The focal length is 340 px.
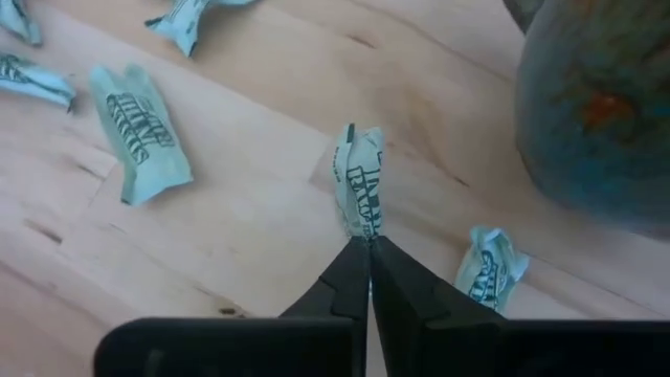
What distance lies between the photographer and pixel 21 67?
13.2 cm

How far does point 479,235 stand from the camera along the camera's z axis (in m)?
0.106

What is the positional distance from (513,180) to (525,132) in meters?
0.031

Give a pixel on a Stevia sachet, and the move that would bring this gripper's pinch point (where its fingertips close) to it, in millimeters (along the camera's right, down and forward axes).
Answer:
[359, 194], offset (-2, -17, 10)

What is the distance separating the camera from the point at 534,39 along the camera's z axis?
0.085 meters

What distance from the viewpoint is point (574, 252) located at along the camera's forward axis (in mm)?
117

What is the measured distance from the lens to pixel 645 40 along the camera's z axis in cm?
5.6

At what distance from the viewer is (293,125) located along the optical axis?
0.133 m

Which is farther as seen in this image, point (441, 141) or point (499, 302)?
point (441, 141)

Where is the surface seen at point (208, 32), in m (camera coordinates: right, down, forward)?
(-0.055, -0.068, 0.146)

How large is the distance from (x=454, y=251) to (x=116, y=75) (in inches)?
5.91

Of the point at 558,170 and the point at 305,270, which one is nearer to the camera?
the point at 558,170

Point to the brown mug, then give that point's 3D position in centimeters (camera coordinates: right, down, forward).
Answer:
(602, 106), at (5.3, -1.7, 6.6)

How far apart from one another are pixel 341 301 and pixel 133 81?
131mm

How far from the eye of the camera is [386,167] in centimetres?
12.8

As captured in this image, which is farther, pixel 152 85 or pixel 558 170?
pixel 152 85

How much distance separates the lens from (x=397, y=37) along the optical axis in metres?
0.143

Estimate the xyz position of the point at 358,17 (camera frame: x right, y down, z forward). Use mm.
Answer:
(10, -75, 147)
